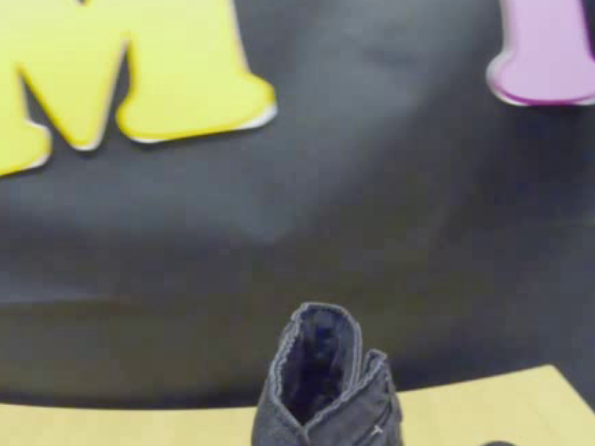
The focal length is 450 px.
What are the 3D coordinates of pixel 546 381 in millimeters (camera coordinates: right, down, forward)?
(334, 226, 478)

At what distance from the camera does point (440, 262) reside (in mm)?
464

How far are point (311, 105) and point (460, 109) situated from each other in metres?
0.151

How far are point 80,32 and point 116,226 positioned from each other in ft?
0.802

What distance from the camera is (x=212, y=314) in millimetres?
463

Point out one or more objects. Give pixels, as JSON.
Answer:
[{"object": "jeans", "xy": [322, 384]}]

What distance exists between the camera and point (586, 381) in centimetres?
51.3

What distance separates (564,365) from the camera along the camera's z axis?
51.7 cm

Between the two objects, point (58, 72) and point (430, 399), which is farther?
point (430, 399)

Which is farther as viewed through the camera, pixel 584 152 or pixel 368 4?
pixel 584 152

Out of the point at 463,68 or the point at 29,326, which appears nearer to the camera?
the point at 463,68

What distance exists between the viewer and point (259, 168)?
0.419m

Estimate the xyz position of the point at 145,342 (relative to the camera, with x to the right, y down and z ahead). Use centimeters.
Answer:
(-17.9, 15.6, 47.4)

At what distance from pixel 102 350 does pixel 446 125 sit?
486mm

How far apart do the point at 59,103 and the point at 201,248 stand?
0.236m

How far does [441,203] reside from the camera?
442 millimetres

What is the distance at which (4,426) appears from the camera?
1.465 ft

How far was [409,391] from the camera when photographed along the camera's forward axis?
1.649 feet
